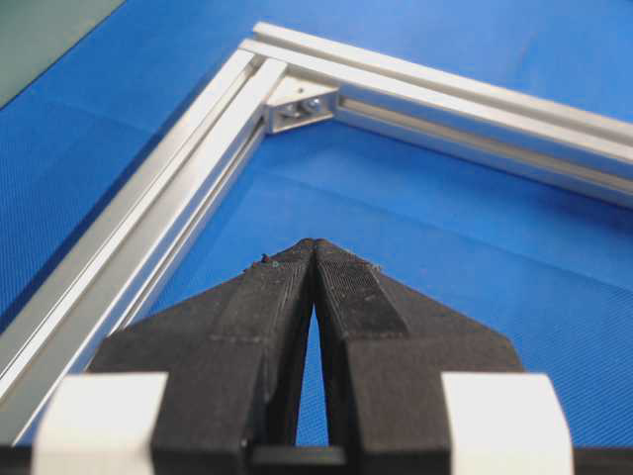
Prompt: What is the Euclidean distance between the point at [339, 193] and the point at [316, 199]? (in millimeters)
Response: 13 mm

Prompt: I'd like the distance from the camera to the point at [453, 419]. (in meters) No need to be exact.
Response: 0.06 m

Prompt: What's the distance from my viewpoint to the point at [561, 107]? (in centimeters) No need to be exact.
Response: 31 cm

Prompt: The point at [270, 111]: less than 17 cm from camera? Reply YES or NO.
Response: NO

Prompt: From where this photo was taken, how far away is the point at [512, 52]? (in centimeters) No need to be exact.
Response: 40 cm

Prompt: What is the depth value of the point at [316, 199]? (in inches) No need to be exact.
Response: 12 in

